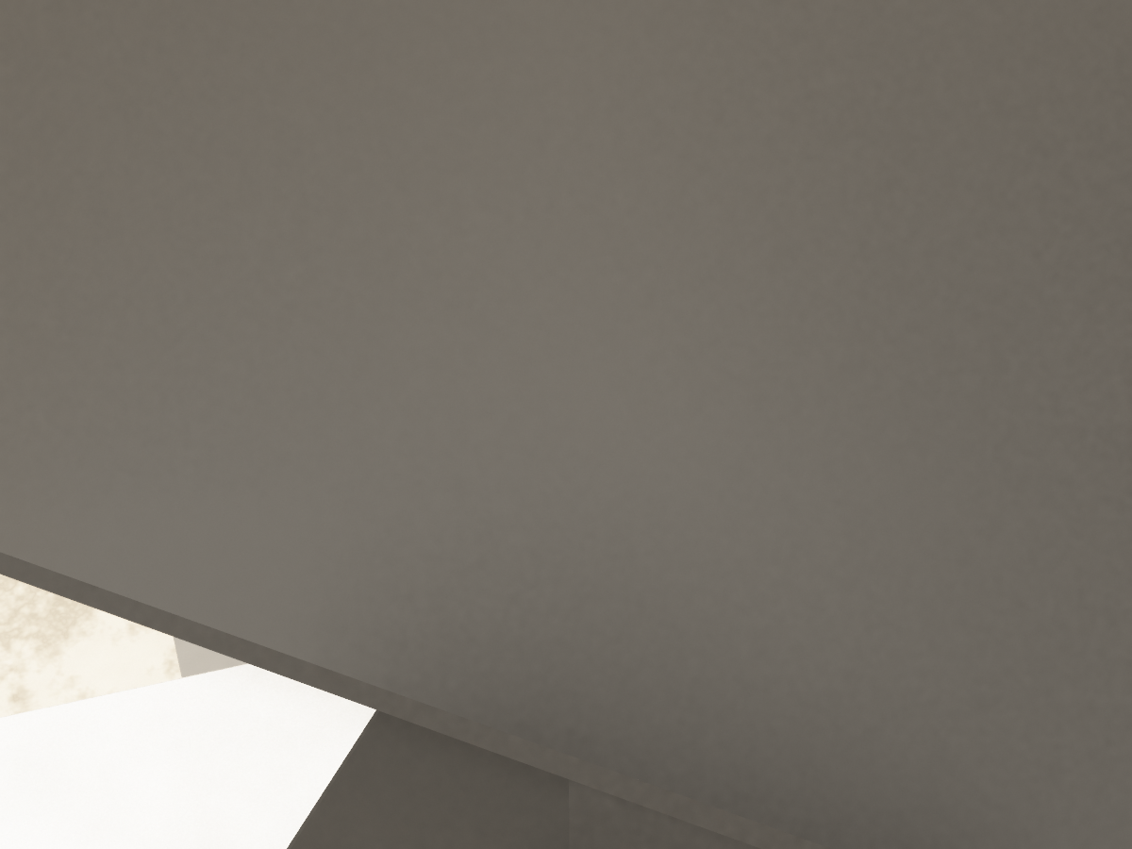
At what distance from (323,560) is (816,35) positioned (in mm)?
215

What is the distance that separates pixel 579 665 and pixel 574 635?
1.1cm

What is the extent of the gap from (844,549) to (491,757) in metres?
0.218

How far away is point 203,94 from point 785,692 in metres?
0.186

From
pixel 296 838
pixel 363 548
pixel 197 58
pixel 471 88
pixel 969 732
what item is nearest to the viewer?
pixel 471 88

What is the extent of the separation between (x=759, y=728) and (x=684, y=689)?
0.065ft

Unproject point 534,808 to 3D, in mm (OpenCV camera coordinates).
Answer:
(-9, 114, 600)

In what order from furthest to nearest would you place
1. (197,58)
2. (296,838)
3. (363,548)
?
1. (296,838)
2. (363,548)
3. (197,58)

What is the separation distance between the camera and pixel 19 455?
532 millimetres

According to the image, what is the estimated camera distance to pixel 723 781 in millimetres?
496

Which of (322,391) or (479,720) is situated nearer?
(322,391)

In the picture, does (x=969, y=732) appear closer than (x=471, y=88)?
No

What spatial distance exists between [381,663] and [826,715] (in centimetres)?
12.4

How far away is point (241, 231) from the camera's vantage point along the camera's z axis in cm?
44.0

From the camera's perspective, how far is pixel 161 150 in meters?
0.434

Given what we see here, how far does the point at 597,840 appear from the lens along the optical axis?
554mm

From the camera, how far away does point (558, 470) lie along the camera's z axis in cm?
44.7

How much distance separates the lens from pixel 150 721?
63.7 cm

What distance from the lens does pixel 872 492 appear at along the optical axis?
41.1cm

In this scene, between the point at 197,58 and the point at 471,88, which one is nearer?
the point at 471,88

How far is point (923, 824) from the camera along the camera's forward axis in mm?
474

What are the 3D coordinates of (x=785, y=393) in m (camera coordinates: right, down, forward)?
(0.044, -0.006, 0.404)

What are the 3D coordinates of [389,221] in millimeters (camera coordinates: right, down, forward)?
(-37, -42, 419)
